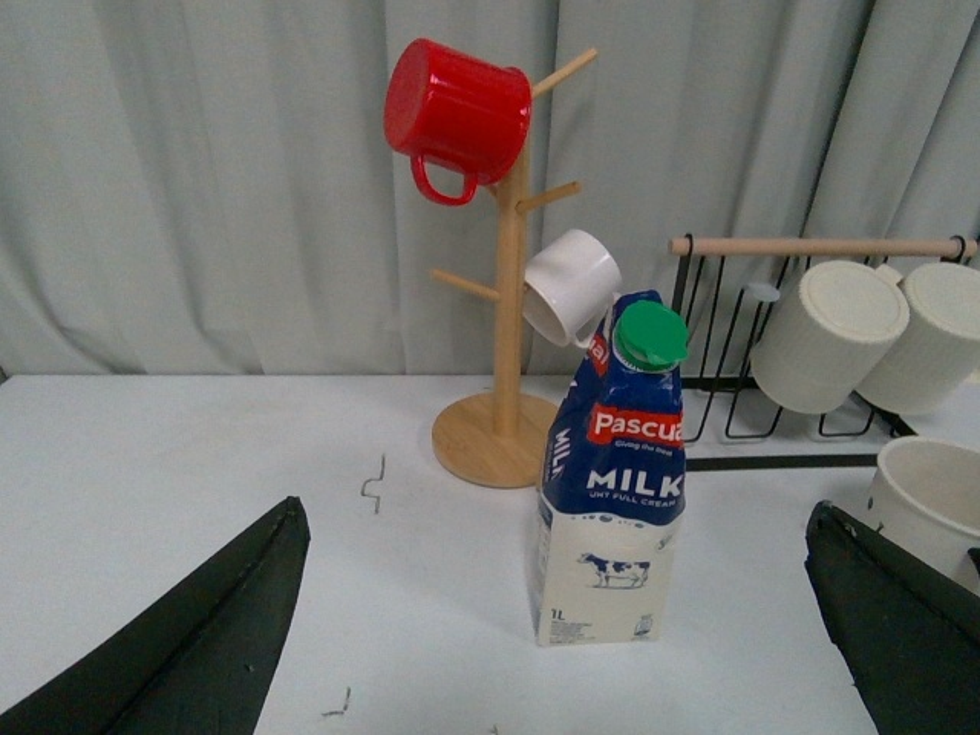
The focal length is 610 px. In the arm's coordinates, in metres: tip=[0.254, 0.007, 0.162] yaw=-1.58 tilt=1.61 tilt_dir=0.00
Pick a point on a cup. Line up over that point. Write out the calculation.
Cup: pixel (927, 487)
Where the gripper would land: below the image
Error right in the image ≈ 0.299 m
Error up in the image ≈ 0.253 m
Image right, in the arm's axes = (cos(yaw), sin(yaw)) = (cos(-1.58), sin(-1.58)) = (-0.009, -1.000)
Image up, in the arm's axes = (-sin(yaw), cos(yaw)) = (1.000, -0.009)
Move = error right × image right + error up × image up = 0.299 × (-0.009, -1.000) + 0.253 × (1.000, -0.009) = (0.250, -0.301) m
New position = tip + move = (0.254, 0.007) + (0.250, -0.301) = (0.504, -0.294) m
Distance to move = √(0.250² + (-0.301)²) = 0.391 m
Lined up before the move (within 0.02 m)? 0.391 ≥ 0.02, so no
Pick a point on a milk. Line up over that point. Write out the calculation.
Milk: pixel (611, 490)
Where the gripper would land: below the image
Error right in the image ≈ 0.054 m
Error up in the image ≈ 0.155 m
Image right, in the arm's axes = (cos(yaw), sin(yaw)) = (cos(-1.58), sin(-1.58)) = (-0.009, -1.000)
Image up, in the arm's axes = (-sin(yaw), cos(yaw)) = (1.000, -0.009)
Move = error right × image right + error up × image up = 0.054 × (-0.009, -1.000) + 0.155 × (1.000, -0.009) = (0.155, -0.055) m
New position = tip + move = (0.254, 0.007) + (0.155, -0.055) = (0.409, -0.048) m
Distance to move = √(0.155² + (-0.055)²) = 0.164 m
Lined up before the move (within 0.02 m)? 0.164 ≥ 0.02, so no
